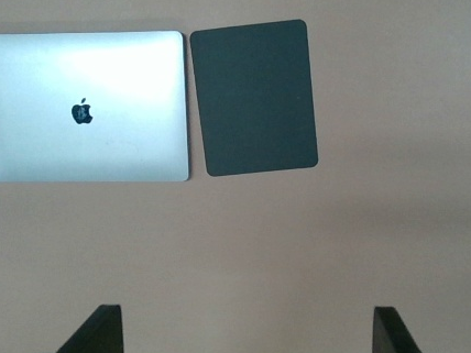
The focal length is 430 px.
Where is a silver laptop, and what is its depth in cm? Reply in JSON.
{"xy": [78, 107], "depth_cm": 61.1}
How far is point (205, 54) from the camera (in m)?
0.600
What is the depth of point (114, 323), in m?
0.145
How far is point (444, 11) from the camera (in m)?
0.584
